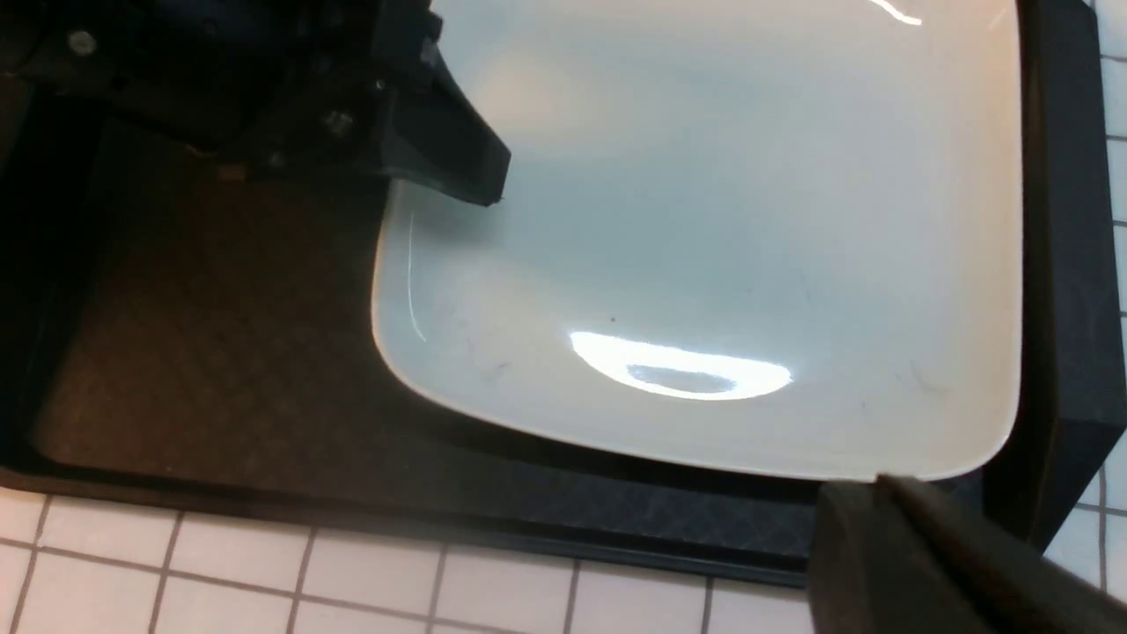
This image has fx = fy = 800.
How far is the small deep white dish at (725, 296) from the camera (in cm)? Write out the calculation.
True size: about 25.7 cm
Edge pixels: (379, 239), (1020, 239)
Apparent size = 1020 - 379 = 641 px
Depth = focal length * true size / apparent size = 800 * 25.7 / 641 = 32.1 cm
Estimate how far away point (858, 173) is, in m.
0.334
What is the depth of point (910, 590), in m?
0.084
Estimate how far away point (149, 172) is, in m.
0.329
